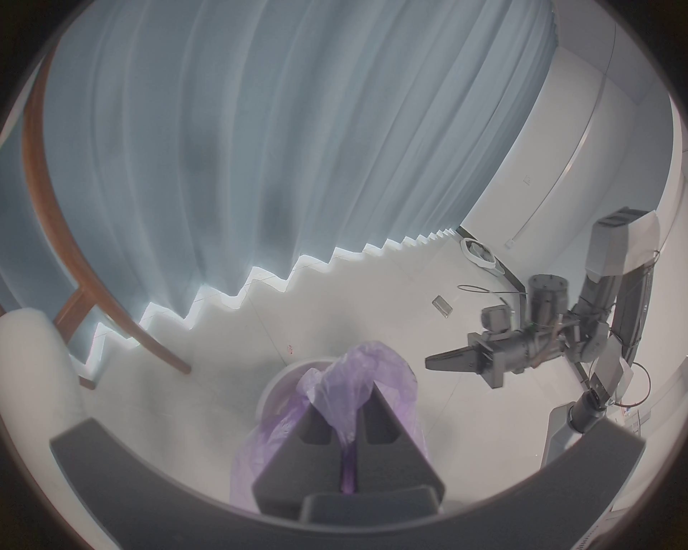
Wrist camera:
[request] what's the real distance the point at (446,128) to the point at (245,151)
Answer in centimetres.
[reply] Roughly 77.9 cm in a straight line.
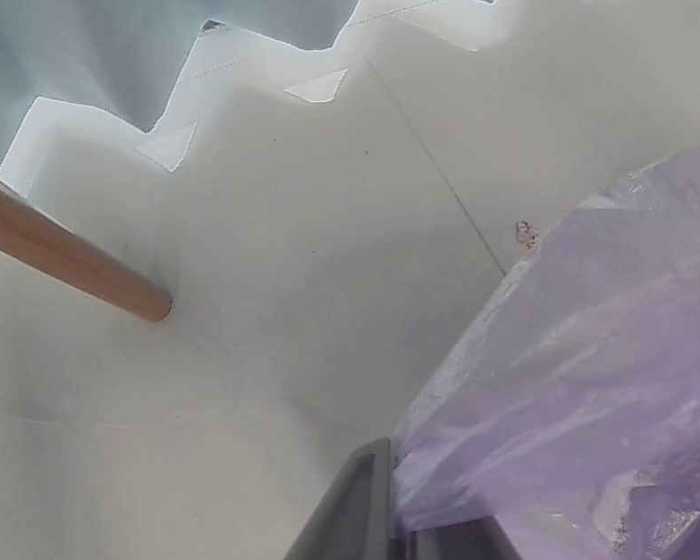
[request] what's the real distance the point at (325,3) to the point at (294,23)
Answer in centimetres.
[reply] Roughly 3.6 cm in a straight line.
